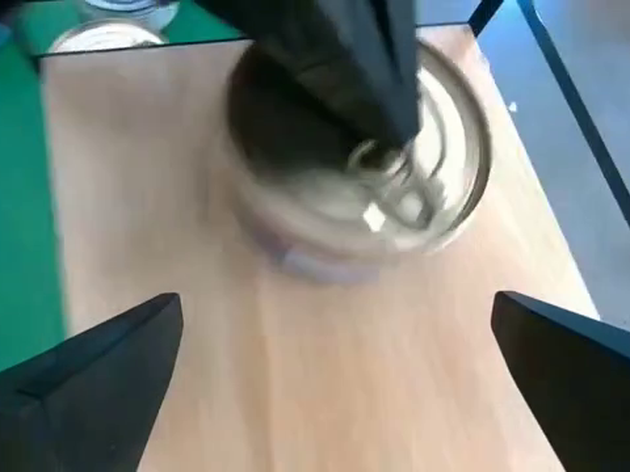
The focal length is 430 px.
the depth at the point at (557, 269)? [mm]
The depth is 174 millimeters.

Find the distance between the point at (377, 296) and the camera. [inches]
Its depth is about 6.1 inches.

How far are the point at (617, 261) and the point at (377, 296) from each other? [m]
Looks like 1.222 meters.

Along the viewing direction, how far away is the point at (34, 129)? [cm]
About 30.0 centimeters from the camera.

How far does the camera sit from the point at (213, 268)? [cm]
I'd estimate 14.7 centimeters.

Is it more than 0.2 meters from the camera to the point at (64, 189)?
no

